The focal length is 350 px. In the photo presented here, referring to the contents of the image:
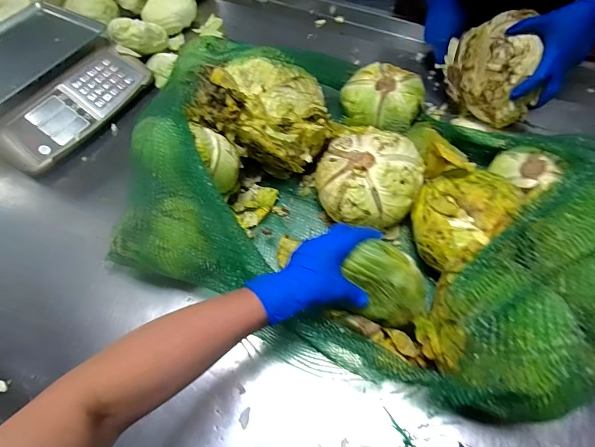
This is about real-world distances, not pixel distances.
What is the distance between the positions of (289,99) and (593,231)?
44.6 cm

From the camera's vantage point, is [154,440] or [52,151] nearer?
[154,440]

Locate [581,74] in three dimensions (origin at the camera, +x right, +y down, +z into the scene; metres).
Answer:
(0.606, -0.318, 0.747)

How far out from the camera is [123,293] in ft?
1.950

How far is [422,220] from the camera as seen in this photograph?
529 mm

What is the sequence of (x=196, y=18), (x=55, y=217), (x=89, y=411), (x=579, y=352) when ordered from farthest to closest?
(x=196, y=18)
(x=55, y=217)
(x=579, y=352)
(x=89, y=411)

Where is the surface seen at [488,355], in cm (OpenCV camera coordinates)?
(20.6, 14.2, 37.7)

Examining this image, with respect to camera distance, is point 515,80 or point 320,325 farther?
point 515,80

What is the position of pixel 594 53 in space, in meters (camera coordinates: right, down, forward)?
(1.250, -0.716, 1.475)

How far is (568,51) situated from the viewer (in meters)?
0.549

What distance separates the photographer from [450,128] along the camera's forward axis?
0.671 metres

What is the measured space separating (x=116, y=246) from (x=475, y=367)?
499 mm

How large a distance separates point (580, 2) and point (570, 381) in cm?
53.8

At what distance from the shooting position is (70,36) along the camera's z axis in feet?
3.124

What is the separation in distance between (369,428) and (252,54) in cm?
59.2

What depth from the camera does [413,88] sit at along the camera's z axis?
65.8 cm

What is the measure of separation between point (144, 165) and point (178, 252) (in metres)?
0.142

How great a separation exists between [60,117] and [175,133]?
397 millimetres

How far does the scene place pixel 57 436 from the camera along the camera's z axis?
0.246 metres

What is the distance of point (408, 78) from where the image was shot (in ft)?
2.158

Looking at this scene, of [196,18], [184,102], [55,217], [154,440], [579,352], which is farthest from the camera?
[196,18]

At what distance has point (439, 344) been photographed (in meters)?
0.446

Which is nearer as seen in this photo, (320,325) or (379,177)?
(320,325)
